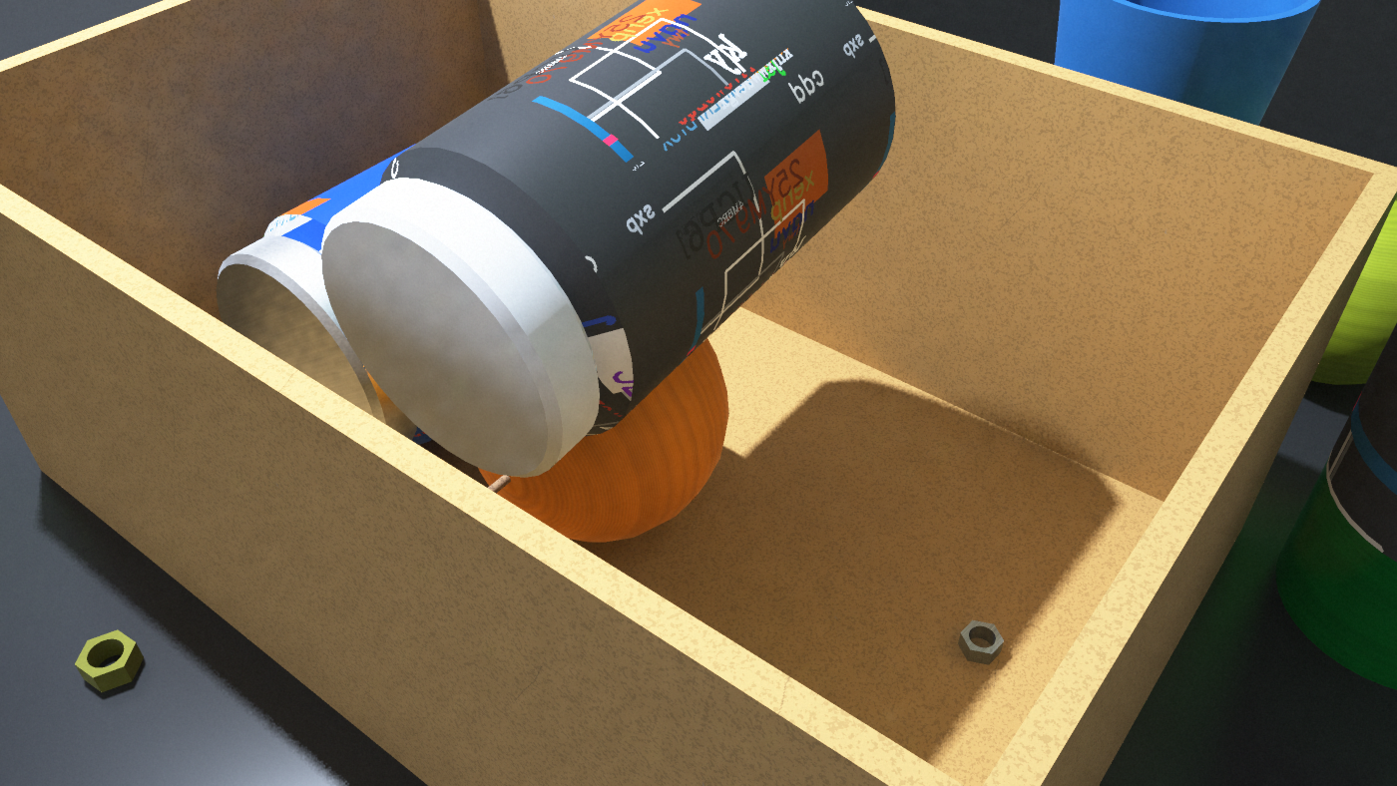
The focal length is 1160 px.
**Could you estimate how far the jar @ (604,217) is from the camera (inches)?**
8.6

**Which is the closer of the two, the surface at (477,241) or the nut @ (983,633)?**
surface at (477,241)

**Farther one, the surface at (508,97) or the surface at (1045,481)?**
surface at (1045,481)

**Which is at less depth: the surface at (475,473) or the surface at (745,77)?**
surface at (745,77)

